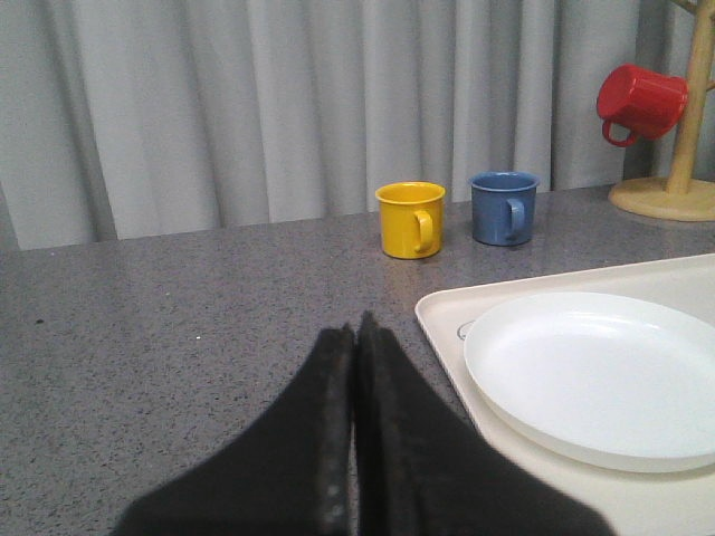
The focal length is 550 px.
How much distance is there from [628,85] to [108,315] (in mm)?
626

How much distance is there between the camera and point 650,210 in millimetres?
690

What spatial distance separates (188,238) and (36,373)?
304mm

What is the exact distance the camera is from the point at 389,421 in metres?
0.081

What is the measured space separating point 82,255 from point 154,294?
186 millimetres

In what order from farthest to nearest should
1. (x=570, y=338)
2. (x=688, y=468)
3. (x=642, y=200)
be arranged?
(x=642, y=200) > (x=570, y=338) > (x=688, y=468)

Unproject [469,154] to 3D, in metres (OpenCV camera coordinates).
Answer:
(0.156, -0.124, 0.767)

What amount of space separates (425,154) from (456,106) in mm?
79

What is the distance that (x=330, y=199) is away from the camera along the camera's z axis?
0.783 m

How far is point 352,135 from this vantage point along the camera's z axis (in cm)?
75.6

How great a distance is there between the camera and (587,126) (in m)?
0.797

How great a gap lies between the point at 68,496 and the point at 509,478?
0.335 m

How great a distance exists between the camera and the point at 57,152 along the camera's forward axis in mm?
686

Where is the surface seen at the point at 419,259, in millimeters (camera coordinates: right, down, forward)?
(68, 18, 612)

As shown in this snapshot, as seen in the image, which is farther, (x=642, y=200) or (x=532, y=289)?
(x=642, y=200)

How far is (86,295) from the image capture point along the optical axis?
578mm

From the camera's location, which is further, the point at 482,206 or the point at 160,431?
the point at 482,206

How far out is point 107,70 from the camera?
65.7 cm

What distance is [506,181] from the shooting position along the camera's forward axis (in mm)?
658

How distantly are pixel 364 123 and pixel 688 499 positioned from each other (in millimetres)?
573

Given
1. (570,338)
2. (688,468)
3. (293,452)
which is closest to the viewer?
(293,452)

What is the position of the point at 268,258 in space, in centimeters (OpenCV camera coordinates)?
(-10.5, 1.8, 64.0)

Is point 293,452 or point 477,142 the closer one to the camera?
point 293,452
